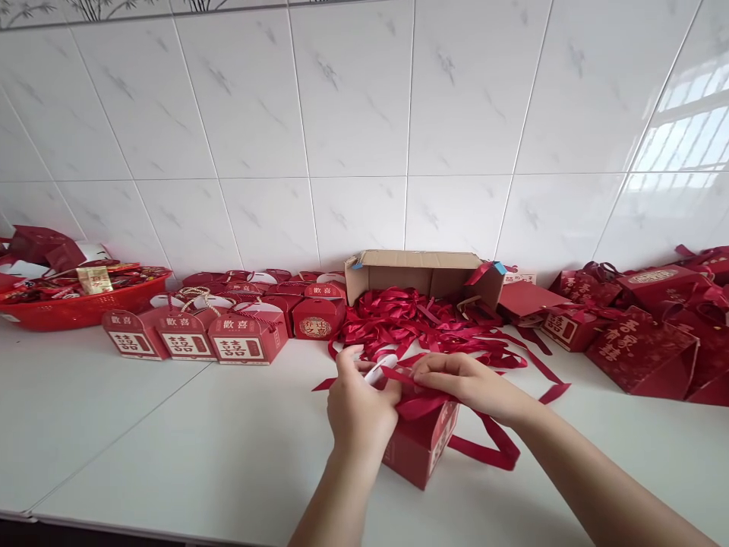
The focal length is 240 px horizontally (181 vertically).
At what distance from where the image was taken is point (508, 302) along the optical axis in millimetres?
549

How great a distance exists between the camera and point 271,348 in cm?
46.9

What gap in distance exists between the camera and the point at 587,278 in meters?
0.57

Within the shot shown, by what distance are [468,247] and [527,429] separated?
1.825ft

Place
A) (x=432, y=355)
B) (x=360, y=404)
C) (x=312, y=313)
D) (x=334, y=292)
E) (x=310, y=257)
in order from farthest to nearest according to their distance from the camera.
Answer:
(x=310, y=257) > (x=334, y=292) > (x=312, y=313) > (x=432, y=355) > (x=360, y=404)

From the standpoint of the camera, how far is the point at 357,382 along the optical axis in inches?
9.75

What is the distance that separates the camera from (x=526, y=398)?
0.669ft

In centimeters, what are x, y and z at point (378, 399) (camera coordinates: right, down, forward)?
(1.4, 16.5, 23.5)

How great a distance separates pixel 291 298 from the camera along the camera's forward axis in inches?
23.52

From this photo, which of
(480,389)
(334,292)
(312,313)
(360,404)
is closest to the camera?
(480,389)

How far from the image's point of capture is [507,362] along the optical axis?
0.41 metres

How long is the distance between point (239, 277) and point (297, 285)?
221 mm

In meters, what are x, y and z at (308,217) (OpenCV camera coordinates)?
(-0.158, -0.208, 0.693)

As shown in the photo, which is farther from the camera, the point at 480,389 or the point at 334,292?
the point at 334,292

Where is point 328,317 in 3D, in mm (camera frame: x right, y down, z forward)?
(-74, 121, 504)

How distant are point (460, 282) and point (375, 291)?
0.26 metres

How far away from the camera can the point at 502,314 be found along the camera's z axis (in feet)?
1.92

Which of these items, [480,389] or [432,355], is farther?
[432,355]

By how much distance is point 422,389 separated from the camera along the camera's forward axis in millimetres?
247

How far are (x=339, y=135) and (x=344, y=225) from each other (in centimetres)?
27.8

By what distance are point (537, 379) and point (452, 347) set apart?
150 mm

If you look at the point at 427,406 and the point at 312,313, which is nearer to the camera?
the point at 427,406

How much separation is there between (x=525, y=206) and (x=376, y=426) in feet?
2.24
